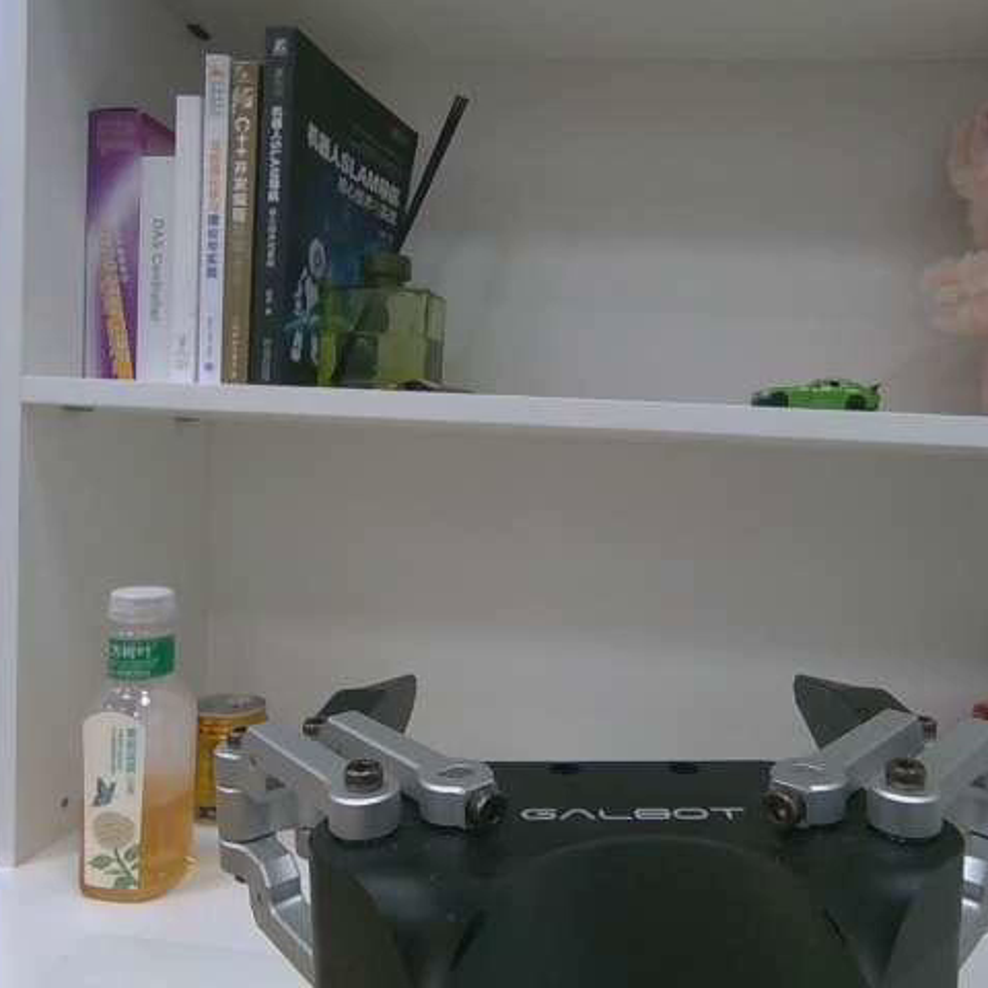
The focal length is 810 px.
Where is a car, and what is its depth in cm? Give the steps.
Pixel: (816, 392)
Edge pixels: (752, 395), (881, 395)
Apparent span = 881 − 752 = 129 px
Real span ≈ 8.3 cm
Distance = focal length × real span / apparent span = 810 × 8.3 / 129 = 52.1 cm
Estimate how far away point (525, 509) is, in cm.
75.0
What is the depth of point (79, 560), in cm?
61.0
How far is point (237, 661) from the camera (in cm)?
79.0
